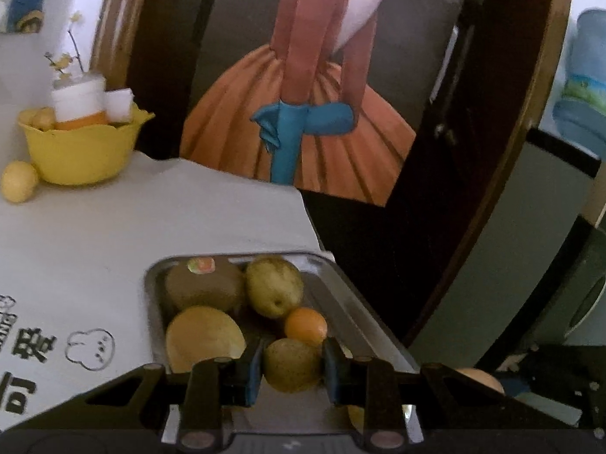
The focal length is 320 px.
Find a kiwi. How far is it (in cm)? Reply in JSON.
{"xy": [201, 281], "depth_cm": 24.1}
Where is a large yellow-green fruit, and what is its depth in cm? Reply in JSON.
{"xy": [201, 332], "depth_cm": 19.0}
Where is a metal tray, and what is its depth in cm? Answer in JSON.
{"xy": [355, 327], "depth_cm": 30.5}
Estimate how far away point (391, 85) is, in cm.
70.6
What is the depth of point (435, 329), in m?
0.840
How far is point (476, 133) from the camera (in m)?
0.712
